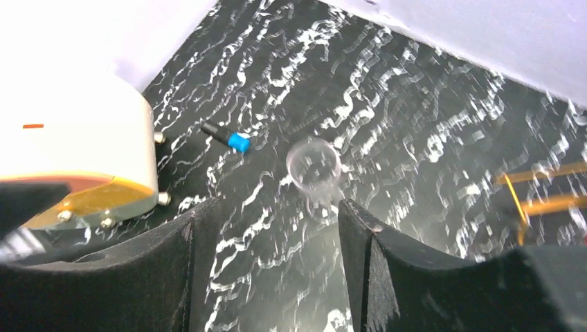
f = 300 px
Which gripper side, left or right, should face the blue cap seen at 239,142 for a sideways push, as the camera sees it?
Left

If I nudge the blue cap seen at 239,142 horizontally to increase its separation from the gripper, does it move right or left?
Left

